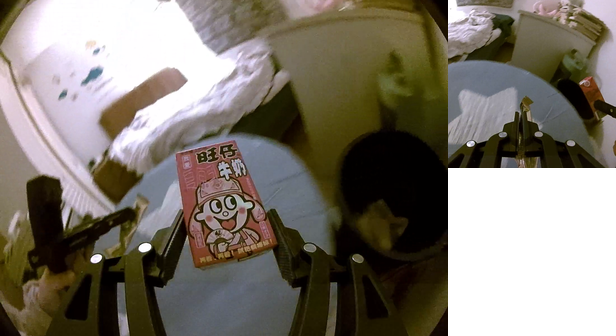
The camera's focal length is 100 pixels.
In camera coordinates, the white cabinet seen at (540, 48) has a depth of 0.690 m.
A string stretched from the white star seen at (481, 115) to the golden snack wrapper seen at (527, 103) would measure 0.124 m.
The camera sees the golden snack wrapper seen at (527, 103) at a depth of 0.136 m.
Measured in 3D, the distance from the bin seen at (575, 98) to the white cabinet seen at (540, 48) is 0.407 m.
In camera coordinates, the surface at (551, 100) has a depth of 0.301 m.
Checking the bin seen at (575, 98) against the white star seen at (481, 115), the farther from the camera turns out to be the bin.
